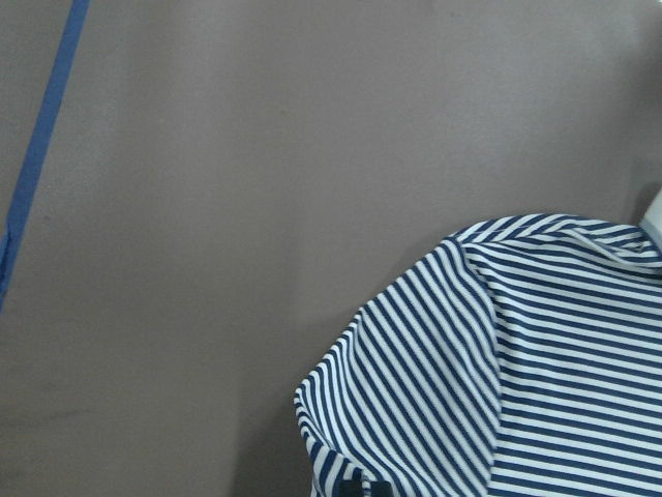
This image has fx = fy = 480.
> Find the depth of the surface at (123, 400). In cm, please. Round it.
The surface at (123, 400) appears at a camera distance of 22cm.
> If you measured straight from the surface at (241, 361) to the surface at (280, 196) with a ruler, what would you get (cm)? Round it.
The vector from the surface at (241, 361) to the surface at (280, 196) has a length of 9cm.
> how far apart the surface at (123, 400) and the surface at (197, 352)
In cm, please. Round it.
The surface at (123, 400) and the surface at (197, 352) sit about 4cm from each other.
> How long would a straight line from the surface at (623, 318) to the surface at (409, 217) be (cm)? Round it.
The surface at (409, 217) lies at a distance from the surface at (623, 318) of about 13cm.
